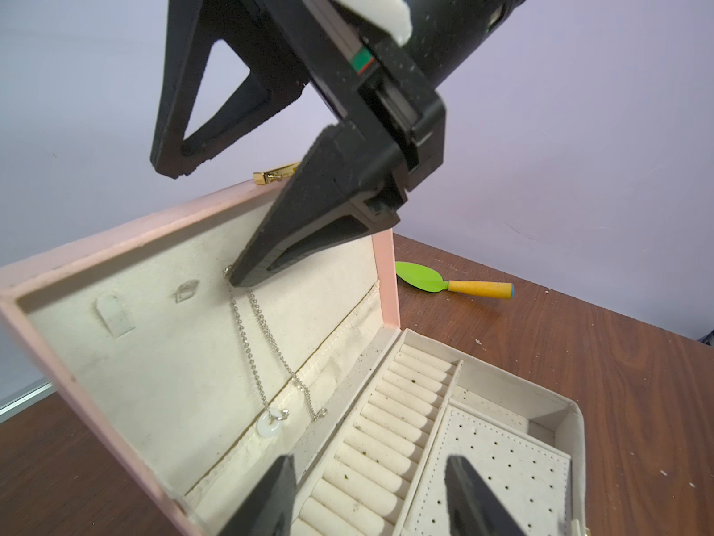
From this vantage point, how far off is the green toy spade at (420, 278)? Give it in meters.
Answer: ~0.528 metres.
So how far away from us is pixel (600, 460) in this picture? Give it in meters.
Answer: ~0.297 metres.
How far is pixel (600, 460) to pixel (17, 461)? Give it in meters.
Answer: ~0.566 metres.
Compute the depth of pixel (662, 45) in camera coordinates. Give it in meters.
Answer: ~0.411 metres.
